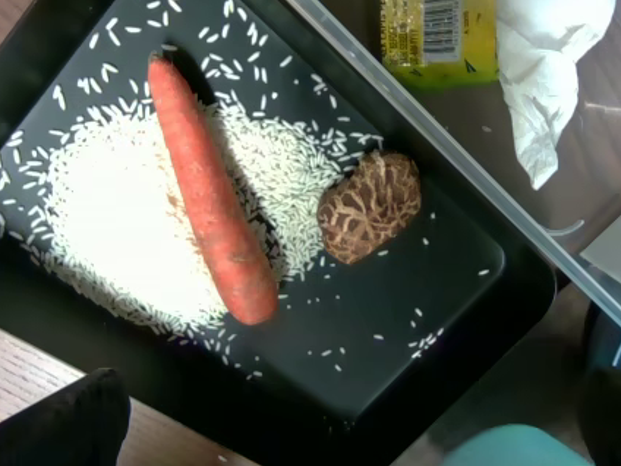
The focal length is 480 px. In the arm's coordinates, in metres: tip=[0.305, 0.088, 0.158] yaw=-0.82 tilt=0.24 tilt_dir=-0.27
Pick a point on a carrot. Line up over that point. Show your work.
Carrot: at (238, 264)
Where the gripper would land: (287, 186)
Gap right in the picture ≈ -0.027 m
Gap up in the picture ≈ -0.031 m
Picture right, in the arm's axes = (cos(yaw), sin(yaw)) = (cos(-0.82), sin(-0.82)) = (0.682, -0.731)
Picture up, in the arm's axes = (-sin(yaw), cos(yaw)) = (0.731, 0.682)
Move = gap right × picture right + gap up × picture up = -0.027 × (0.682, -0.731) + (-0.031) × (0.731, 0.682) = (-0.041, -0.001) m
Goal = tip + move = (0.305, 0.088) + (-0.041, -0.001) = (0.264, 0.087) m
Distance to move = √((-0.041)² + (-0.001)²) = 0.041 m
Lined up before the move (within 0.02 m)? 0.041 ≥ 0.02, so no
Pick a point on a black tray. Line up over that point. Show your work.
Black tray: at (322, 422)
Where the gripper would land: (287, 186)
Gap right in the picture ≈ 0.017 m
Gap up in the picture ≈ -0.159 m
Picture right, in the arm's axes = (cos(yaw), sin(yaw)) = (cos(-0.82), sin(-0.82)) = (0.682, -0.731)
Picture up, in the arm's axes = (-sin(yaw), cos(yaw)) = (0.731, 0.682)
Move = gap right × picture right + gap up × picture up = 0.017 × (0.682, -0.731) + (-0.159) × (0.731, 0.682) = (-0.105, -0.121) m
Goal = tip + move = (0.305, 0.088) + (-0.105, -0.121) = (0.200, -0.033) m
Distance to move = √((-0.105)² + (-0.121)²) = 0.160 m
Lined up before the move (within 0.02 m)? 0.160 ≥ 0.02, so no
